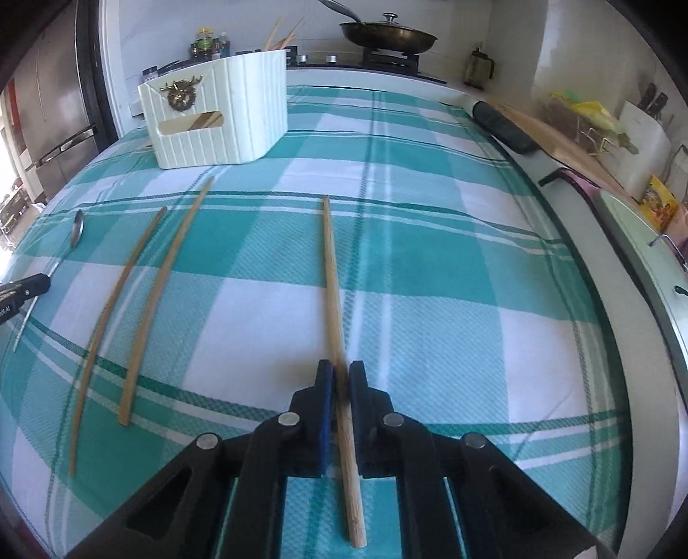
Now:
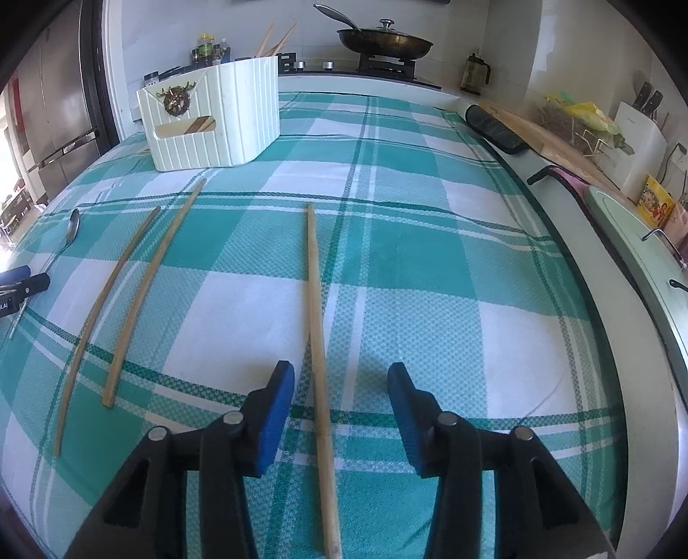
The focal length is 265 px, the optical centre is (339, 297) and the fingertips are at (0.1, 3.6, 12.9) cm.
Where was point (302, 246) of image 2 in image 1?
[320, 250]
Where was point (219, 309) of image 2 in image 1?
[238, 320]
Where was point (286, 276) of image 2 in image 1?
[307, 283]
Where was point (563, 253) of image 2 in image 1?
[574, 257]
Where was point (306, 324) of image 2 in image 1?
[327, 334]
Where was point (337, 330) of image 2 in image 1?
[365, 340]
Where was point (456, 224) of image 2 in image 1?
[472, 227]
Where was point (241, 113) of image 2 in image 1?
[250, 108]
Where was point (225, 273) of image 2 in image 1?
[242, 280]
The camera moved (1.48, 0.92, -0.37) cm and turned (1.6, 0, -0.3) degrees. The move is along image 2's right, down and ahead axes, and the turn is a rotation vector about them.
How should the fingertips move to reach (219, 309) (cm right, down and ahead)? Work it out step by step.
Same point in image 1: (238, 320)
Lens distortion: too large to triangulate
Estimated depth ≈ 14.6 cm
Right of the camera ≈ -7.1 cm
Down from the camera ≈ 0.7 cm
From the fingertips = (right, down, depth) - fingertips = (-7.1, 0.7, 14.6) - (0.1, 3.6, 12.9) = (-7.2, -2.9, 1.7) cm
Between the fingers? no
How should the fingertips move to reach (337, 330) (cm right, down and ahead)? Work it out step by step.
Same point in image 1: (365, 340)
Lens distortion: small
Corrected for the turn = (365, 340) rotated by (-1.6, 0, 0.3) degrees = (365, 348)
Shift in x = 365 - 337 = 28 px
Pixels from centre = 365 - 339 = 26 px
Depth = (focal length · move right - pixels from centre · move ahead) / shift = (265 · 1.48 - 26 · (-0.37)) / 28 = (392.2 - (-9.62)) / 28 = 401.82 / 28 = 14.4 cm
Right of the camera = (x - centre x) · depth / focal length = (337 - 339) · 14.4 / 265 = -0.1 cm
Down from the camera = (y - centre y) · depth / focal length = (330 - 297) · 14.4 / 265 = 1.8 cm
From the fingertips = (right, down, depth) - fingertips = (-0.1, 1.8, 14.4) - (0.1, 3.6, 12.9) = (-0.2, -1.8, 1.5) cm
Between the fingers? no
